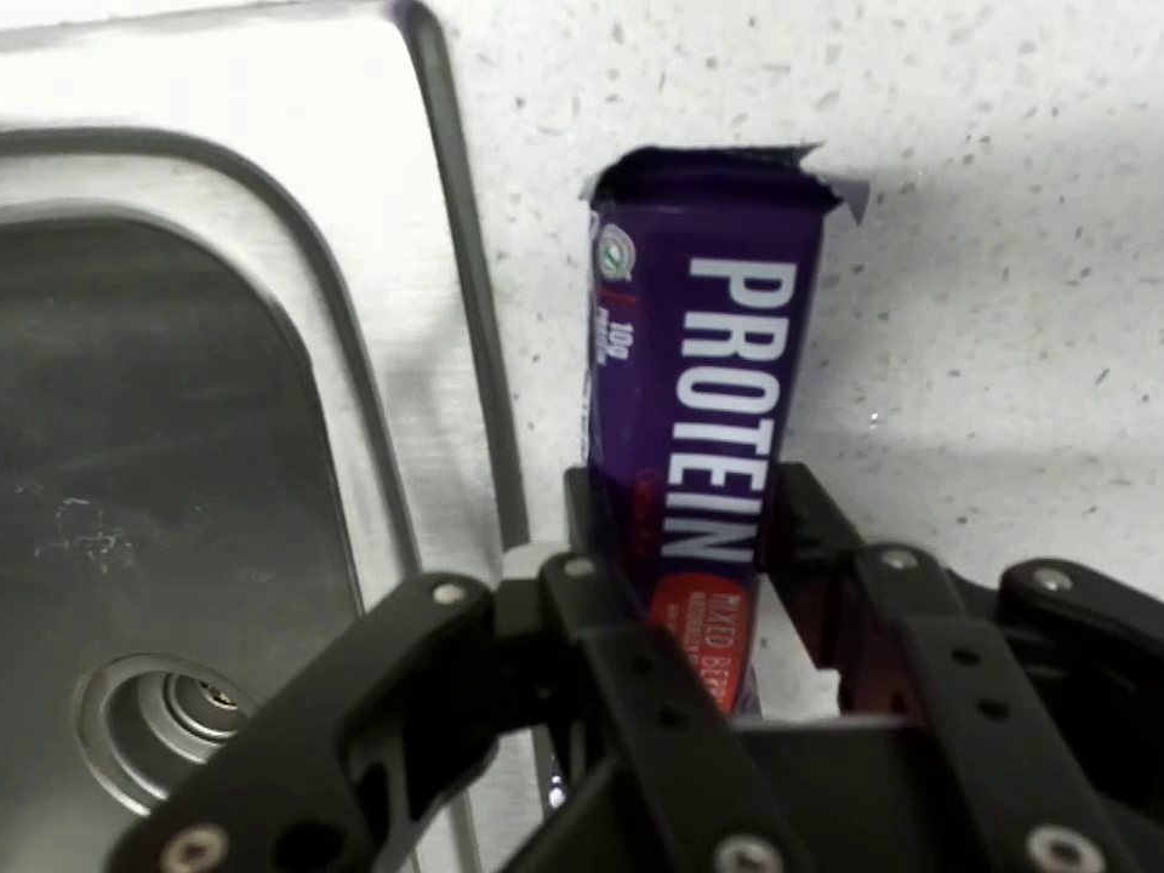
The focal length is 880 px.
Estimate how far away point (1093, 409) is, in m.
0.195
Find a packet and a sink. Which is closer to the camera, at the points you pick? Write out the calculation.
Packet: at (701, 365), depth ≈ 14.3 cm
Sink: at (416, 365), depth ≈ 21.2 cm
Comparison: 14.3 < 21.2
Answer: packet
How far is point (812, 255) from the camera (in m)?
0.134
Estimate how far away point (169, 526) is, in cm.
40.4
